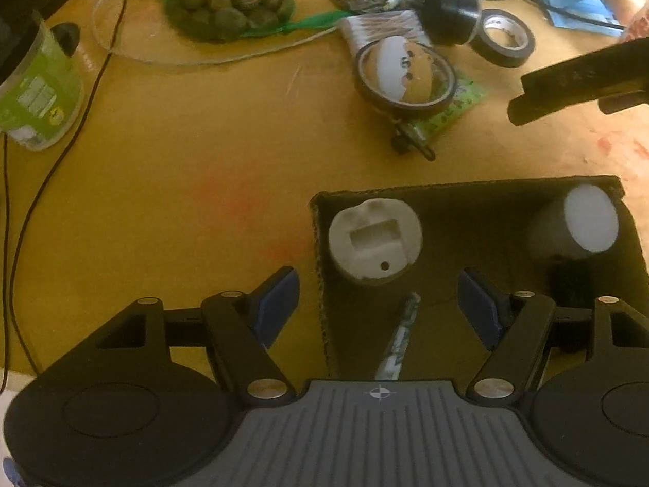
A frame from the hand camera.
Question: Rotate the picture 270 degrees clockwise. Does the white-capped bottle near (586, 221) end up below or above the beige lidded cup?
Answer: Above.

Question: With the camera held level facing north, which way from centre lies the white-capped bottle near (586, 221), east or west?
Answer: East.

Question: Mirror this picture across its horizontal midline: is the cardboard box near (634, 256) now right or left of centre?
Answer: Right.

